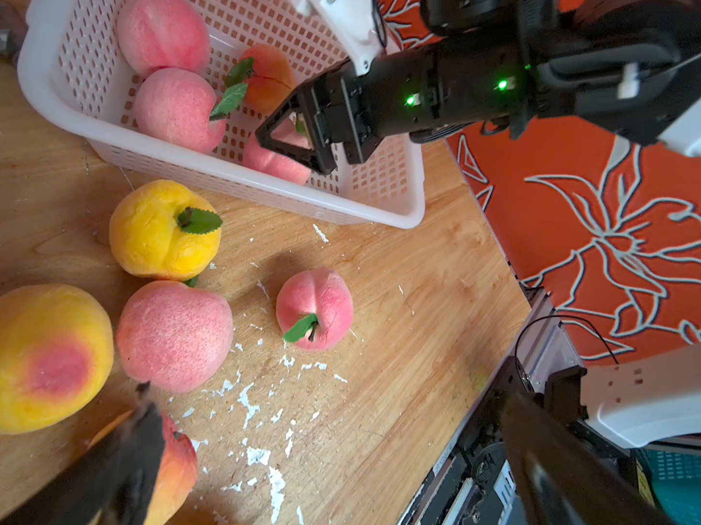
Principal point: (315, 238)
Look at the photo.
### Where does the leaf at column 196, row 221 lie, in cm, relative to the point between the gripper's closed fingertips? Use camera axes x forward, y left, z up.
(15.3, 9.6, 5.9)

